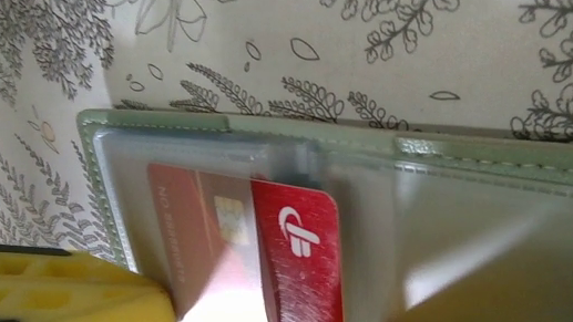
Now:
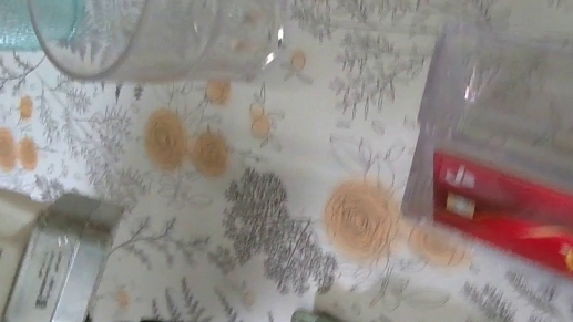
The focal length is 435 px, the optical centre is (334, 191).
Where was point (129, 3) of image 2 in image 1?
out of view
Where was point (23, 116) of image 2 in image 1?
out of view
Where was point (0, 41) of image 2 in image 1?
out of view
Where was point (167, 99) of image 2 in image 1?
out of view
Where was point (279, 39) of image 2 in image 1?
out of view
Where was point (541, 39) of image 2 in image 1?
out of view
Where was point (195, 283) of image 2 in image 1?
[0, 138]
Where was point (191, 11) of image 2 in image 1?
out of view
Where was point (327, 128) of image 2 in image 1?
out of view
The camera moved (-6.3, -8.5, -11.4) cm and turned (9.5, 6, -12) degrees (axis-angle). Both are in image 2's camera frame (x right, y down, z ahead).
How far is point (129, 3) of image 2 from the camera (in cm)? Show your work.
Match in image 1: out of view, so can't triangulate
Depth by eye ≈ 22.7 cm
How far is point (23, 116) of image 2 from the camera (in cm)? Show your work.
Match in image 1: out of view, so can't triangulate
Depth by eye ≈ 36.8 cm
